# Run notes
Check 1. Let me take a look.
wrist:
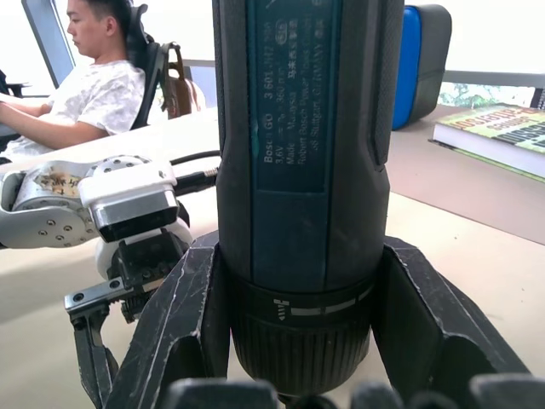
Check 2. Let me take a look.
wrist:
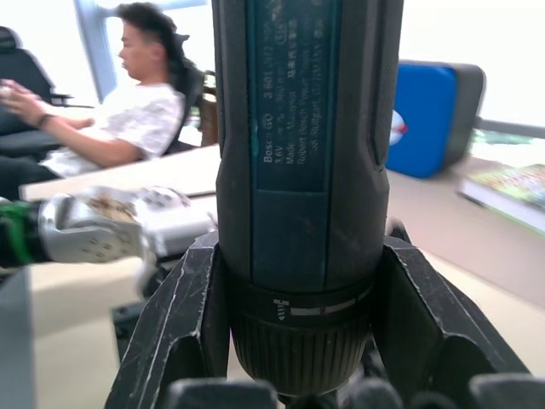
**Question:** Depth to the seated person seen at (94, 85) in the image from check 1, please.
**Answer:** approximately 1.139 meters

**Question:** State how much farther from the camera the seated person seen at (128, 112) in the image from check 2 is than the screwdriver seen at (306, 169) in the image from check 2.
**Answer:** approximately 1.160 meters

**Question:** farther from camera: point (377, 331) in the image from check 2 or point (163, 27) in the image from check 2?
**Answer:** point (163, 27) in the image from check 2

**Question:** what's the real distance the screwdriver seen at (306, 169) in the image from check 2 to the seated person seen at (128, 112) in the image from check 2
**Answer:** approximately 1.325 meters

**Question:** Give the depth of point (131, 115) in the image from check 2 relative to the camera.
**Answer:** approximately 1.216 meters

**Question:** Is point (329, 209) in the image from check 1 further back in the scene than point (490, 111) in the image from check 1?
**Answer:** no

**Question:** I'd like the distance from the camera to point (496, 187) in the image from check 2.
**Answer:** approximately 0.484 meters

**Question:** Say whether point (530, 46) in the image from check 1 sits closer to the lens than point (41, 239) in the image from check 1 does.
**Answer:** no

